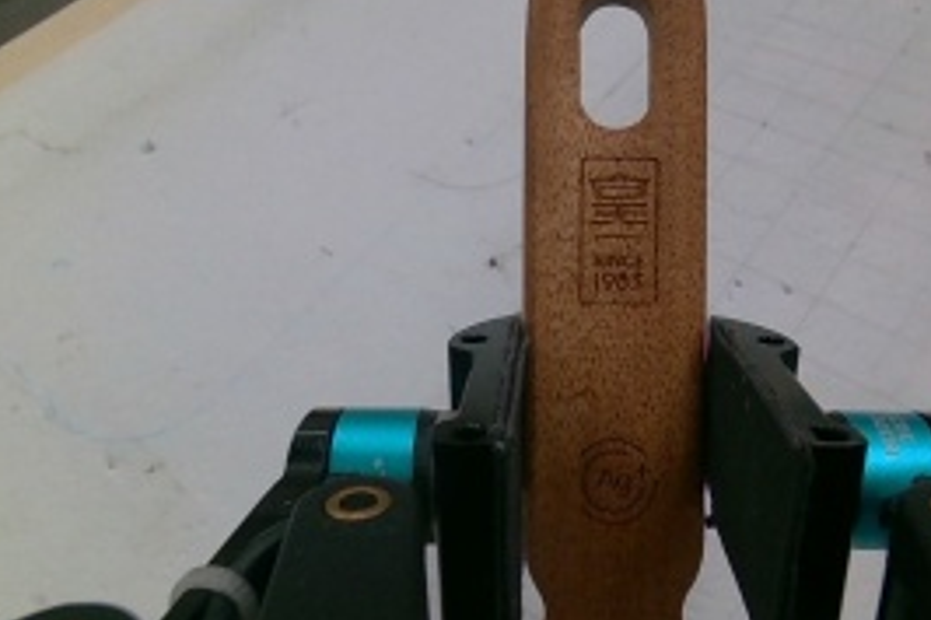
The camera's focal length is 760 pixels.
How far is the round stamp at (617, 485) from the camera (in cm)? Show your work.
Real size ≈ 1.0 cm
Opposite edges: (617, 439), (617, 523)
Size in the image = 523 - 439 = 84 px
Depth = focal length * real size / size in the image = 760 * 1.0 / 84 = 9.0 cm
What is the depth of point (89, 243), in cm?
26.5
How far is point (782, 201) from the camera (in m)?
0.241
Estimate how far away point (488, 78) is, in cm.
29.2
